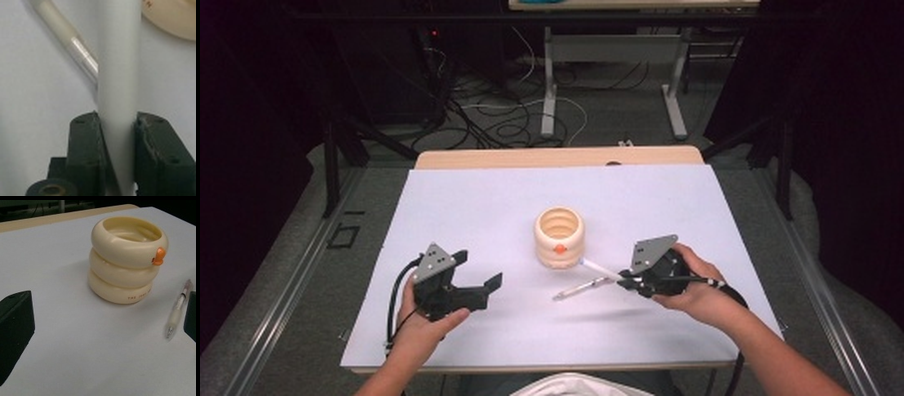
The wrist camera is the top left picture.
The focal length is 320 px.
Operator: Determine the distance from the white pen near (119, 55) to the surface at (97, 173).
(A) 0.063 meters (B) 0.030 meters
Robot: (B) 0.030 meters
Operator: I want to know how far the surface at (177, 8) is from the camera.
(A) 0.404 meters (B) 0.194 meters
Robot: (B) 0.194 meters
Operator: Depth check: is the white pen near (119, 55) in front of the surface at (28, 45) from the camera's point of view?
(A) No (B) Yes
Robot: (B) Yes
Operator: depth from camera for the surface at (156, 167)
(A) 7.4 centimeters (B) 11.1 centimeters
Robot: (A) 7.4 centimeters
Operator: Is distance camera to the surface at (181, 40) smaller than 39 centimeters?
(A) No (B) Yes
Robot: (B) Yes
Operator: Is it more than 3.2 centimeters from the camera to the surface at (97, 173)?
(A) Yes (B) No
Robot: (A) Yes
